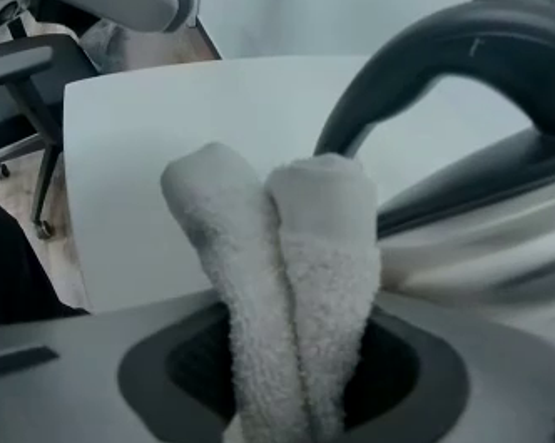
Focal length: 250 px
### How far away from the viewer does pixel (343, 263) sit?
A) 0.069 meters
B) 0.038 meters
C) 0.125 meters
A

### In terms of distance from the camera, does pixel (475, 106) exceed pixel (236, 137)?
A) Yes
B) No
A

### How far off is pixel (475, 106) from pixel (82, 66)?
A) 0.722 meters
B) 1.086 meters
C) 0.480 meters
B

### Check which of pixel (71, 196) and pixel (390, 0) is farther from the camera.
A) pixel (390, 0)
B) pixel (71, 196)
A

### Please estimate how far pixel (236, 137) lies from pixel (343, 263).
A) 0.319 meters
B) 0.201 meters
B

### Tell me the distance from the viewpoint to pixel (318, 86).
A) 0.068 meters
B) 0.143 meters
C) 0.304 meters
C

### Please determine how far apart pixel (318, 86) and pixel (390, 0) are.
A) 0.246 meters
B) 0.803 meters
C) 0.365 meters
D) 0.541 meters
C

